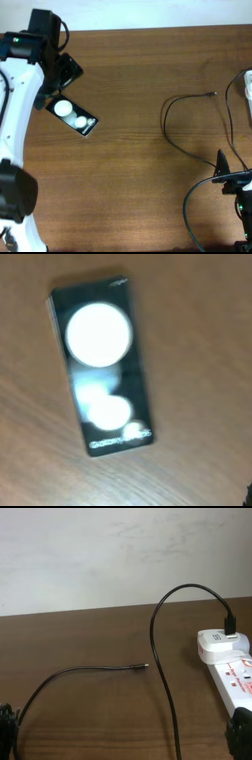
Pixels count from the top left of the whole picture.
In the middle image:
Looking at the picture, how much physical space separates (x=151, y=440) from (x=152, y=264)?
16.7 cm

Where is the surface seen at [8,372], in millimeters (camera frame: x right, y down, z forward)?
(-109, -7, 260)

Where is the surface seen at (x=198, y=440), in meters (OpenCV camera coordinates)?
(0.077, 0.064, 0.300)

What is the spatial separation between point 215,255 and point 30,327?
7.15 inches

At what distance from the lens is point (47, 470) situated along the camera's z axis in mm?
284

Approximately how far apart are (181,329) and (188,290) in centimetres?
3.6

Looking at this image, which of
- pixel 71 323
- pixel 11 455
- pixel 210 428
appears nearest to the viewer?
pixel 71 323

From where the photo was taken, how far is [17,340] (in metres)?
0.26

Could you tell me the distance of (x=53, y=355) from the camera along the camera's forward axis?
0.26 m

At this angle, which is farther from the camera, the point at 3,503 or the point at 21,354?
the point at 3,503

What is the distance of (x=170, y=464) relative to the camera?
0.990 feet

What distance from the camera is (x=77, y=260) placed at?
0.817 ft

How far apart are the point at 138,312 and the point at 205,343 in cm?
7.3

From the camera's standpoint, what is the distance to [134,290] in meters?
0.26

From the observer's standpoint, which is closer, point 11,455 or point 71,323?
point 71,323

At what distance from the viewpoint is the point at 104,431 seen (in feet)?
0.91

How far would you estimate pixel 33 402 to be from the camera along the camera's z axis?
0.881 ft
